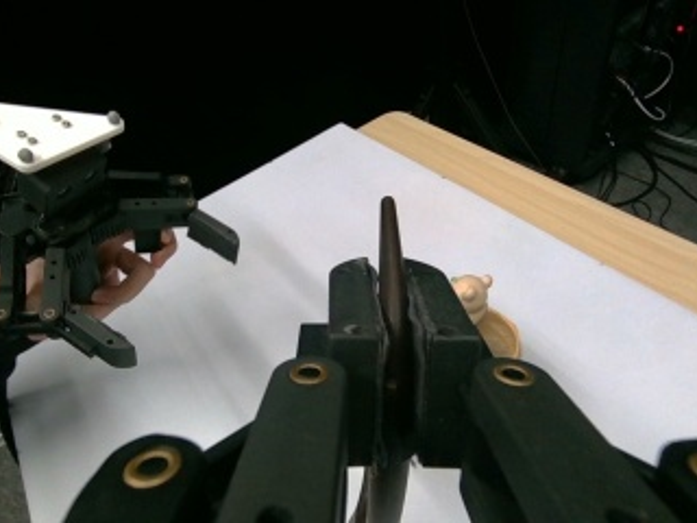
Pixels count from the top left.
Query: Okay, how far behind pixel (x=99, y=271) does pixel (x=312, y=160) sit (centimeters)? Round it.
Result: 29 centimetres.
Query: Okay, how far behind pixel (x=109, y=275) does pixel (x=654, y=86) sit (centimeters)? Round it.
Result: 107 centimetres.
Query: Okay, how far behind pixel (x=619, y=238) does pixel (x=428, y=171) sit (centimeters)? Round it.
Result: 9 centimetres.
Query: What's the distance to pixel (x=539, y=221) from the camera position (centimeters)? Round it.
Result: 52 centimetres.
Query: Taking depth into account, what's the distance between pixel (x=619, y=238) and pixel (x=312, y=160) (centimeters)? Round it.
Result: 37 centimetres.
